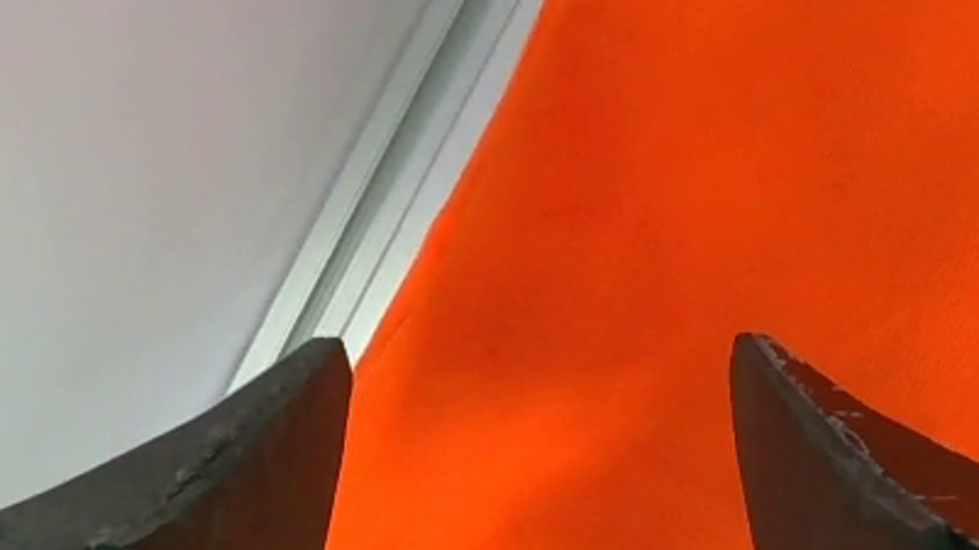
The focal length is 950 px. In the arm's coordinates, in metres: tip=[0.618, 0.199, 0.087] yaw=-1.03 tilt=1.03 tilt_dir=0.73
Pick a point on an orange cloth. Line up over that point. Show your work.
Orange cloth: pixel (894, 91)
Where the gripper would land: (608, 349)
Offset right in the image ≈ 0.059 m
Offset up in the image ≈ 0.050 m
Image right, in the arm's axes = (cos(yaw), sin(yaw)) = (cos(-1.03), sin(-1.03)) = (0.515, -0.857)
Image up, in the arm's axes = (-sin(yaw), cos(yaw)) = (0.857, 0.515)
Move = offset right × image right + offset up × image up = 0.059 × (0.515, -0.857) + 0.050 × (0.857, 0.515) = (0.073, -0.025) m
Target = tip + move = (0.618, 0.199) + (0.073, -0.025) = (0.691, 0.174) m
Distance to move = √(0.073² + (-0.025)²) = 0.077 m
Lined up to begin with (within 0.02 m)? 0.077 ≥ 0.02, so no
